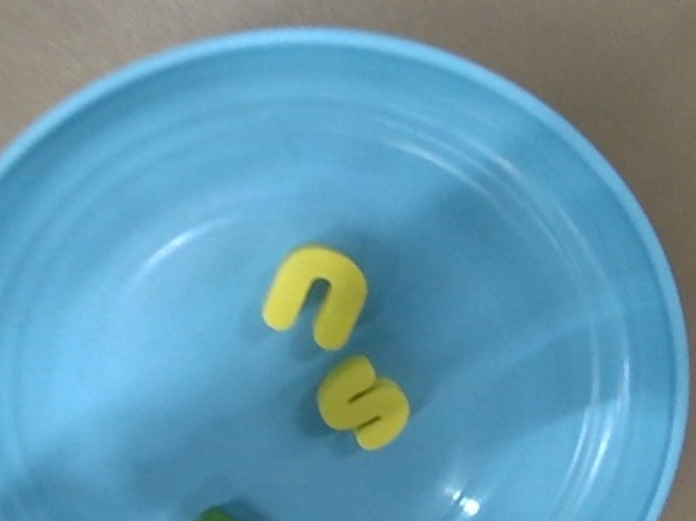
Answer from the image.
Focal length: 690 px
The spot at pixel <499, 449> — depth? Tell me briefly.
About 20 cm from the camera.
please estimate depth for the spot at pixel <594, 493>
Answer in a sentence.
The spot at pixel <594, 493> sits about 19 cm away.
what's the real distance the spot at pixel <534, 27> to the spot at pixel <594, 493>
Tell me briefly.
Estimated: 12 cm.
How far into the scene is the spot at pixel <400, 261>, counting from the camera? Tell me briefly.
Maybe 18 cm.
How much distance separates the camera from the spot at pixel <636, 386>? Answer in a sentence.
I'd estimate 18 cm.
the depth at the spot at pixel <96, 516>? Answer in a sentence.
I'd say 18 cm.
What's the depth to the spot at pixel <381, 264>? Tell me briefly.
18 cm or so.
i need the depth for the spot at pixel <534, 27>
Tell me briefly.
Roughly 18 cm from the viewpoint.
